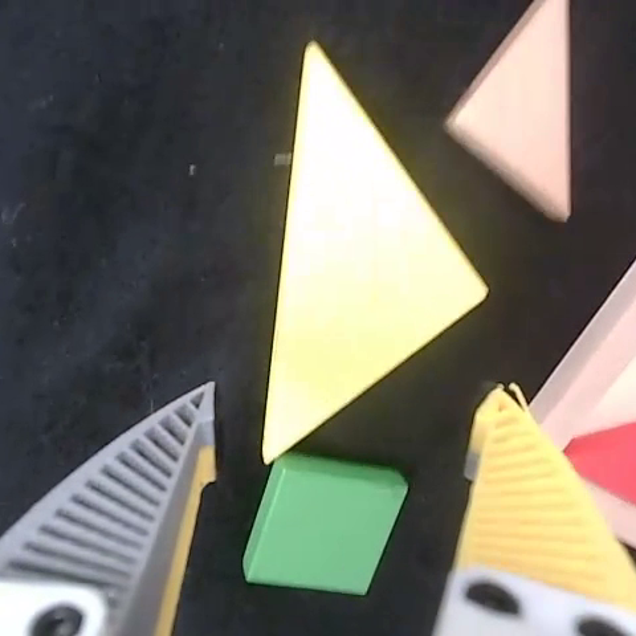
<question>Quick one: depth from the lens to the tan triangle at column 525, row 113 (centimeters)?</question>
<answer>The camera is separated from the tan triangle at column 525, row 113 by 13.0 cm.</answer>
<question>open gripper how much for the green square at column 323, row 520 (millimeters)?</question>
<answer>The width across the green square at column 323, row 520 works out to 34 mm.</answer>
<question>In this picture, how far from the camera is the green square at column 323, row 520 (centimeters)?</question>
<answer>The range from the camera to the green square at column 323, row 520 is 15.1 cm.</answer>
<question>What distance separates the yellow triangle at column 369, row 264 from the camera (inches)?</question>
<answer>The yellow triangle at column 369, row 264 lies at roughly 5.3 in from the camera.</answer>
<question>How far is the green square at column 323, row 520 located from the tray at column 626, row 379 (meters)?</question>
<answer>The real-world distance between the green square at column 323, row 520 and the tray at column 626, row 379 is approximately 0.083 m.</answer>
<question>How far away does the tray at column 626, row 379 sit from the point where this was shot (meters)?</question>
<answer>The tray at column 626, row 379 lies at roughly 0.151 m from the camera.</answer>
